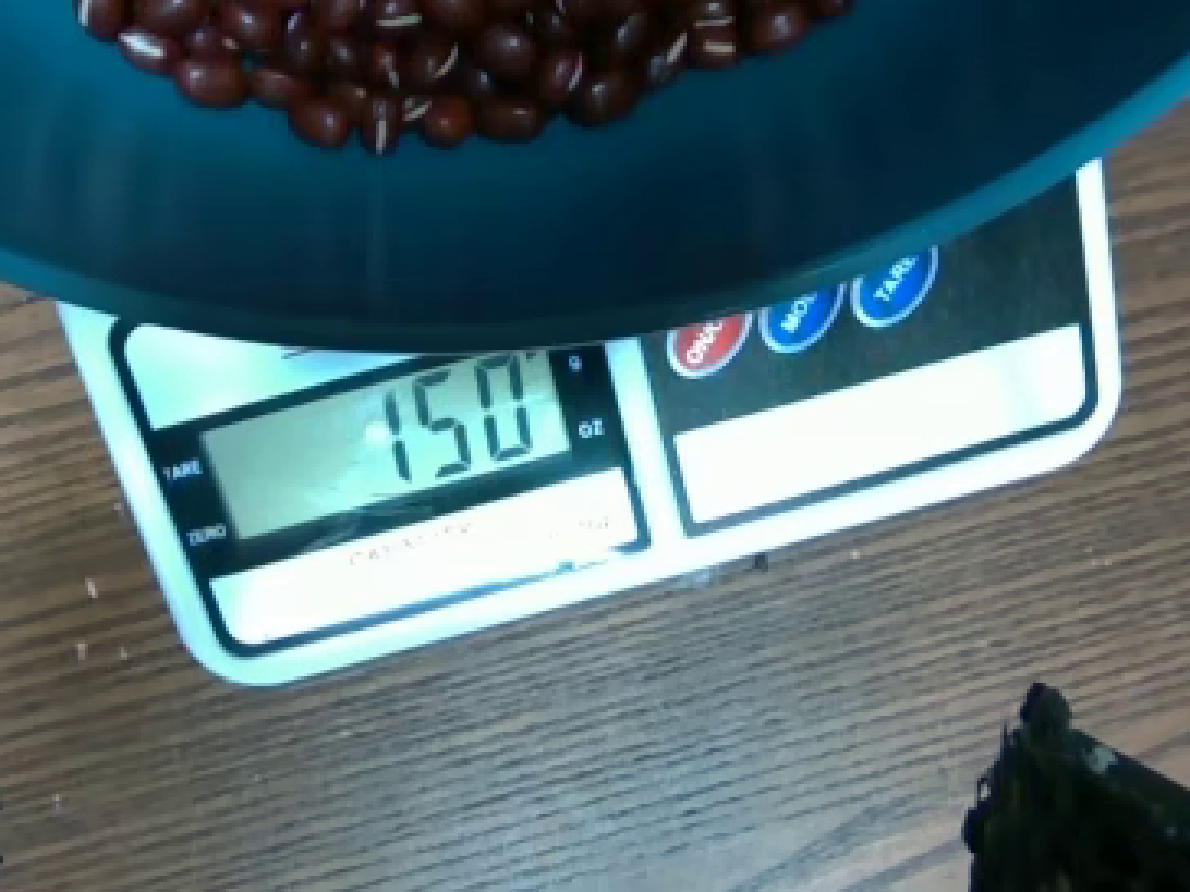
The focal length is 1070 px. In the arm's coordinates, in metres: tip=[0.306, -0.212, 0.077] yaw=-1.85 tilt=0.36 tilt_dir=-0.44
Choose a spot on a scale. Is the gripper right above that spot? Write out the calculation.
Scale: pixel (390, 498)
Spot straight below the gripper: (475, 571)
Offset right in the picture ≈ -0.013 m
Offset up in the picture ≈ 0.012 m
Picture right, in the arm's axes = (cos(yaw), sin(yaw)) = (cos(-1.85), sin(-1.85)) = (-0.276, -0.961)
Picture up, in the arm's axes = (-sin(yaw), cos(yaw)) = (0.961, -0.276)
Move = offset right * picture right + offset up * picture up = -0.013 * (-0.276, -0.961) + 0.012 * (0.961, -0.276) = (0.015, 0.009) m
Goal = tip + move = (0.306, -0.212) + (0.015, 0.009) = (0.321, -0.203) m
Distance to move = sqrt(0.015^2 + 0.009^2) = 0.017 m
Lined up (within 0.02 m)? 0.017 < 0.02, so yes
